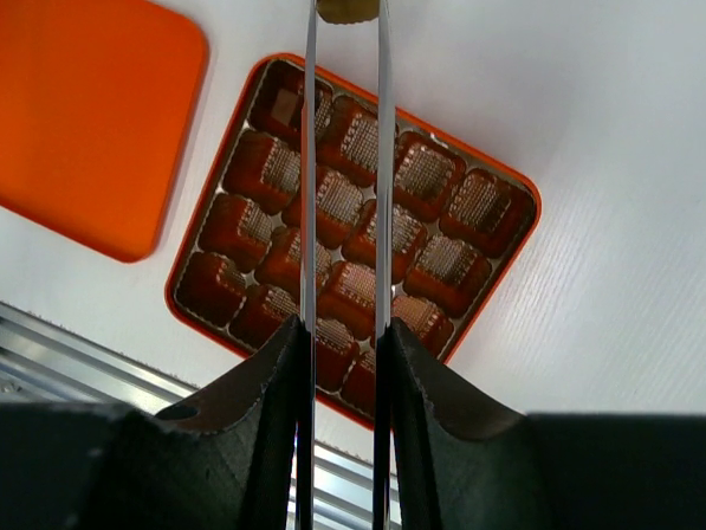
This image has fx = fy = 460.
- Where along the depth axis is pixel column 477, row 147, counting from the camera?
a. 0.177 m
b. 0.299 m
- b
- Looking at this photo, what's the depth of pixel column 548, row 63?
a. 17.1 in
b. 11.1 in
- b
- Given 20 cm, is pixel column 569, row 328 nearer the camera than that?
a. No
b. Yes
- a
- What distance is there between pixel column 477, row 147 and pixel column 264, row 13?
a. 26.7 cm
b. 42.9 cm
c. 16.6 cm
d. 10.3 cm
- c
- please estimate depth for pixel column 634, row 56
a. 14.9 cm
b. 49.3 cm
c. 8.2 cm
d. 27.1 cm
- d
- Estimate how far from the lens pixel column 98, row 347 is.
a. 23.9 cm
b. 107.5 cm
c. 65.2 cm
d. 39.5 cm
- d
